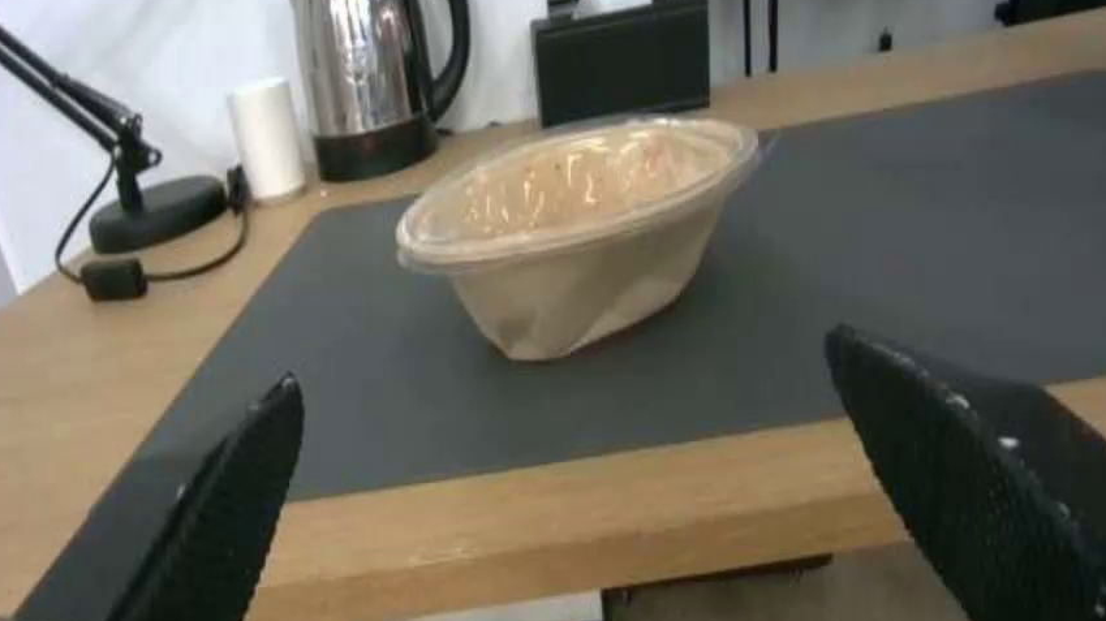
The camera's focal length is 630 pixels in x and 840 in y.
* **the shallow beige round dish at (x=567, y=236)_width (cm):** 16.7
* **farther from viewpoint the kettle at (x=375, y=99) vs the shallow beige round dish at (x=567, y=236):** kettle
